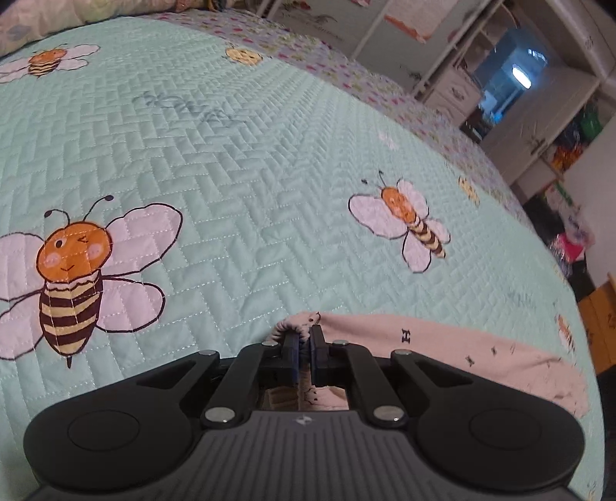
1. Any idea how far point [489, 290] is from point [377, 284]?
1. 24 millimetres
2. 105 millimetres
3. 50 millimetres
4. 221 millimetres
4
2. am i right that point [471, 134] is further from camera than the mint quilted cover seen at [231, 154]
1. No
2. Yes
2
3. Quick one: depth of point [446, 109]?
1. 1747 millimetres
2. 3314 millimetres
1
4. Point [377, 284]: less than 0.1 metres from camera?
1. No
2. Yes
1
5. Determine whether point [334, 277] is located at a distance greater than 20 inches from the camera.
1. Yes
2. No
2
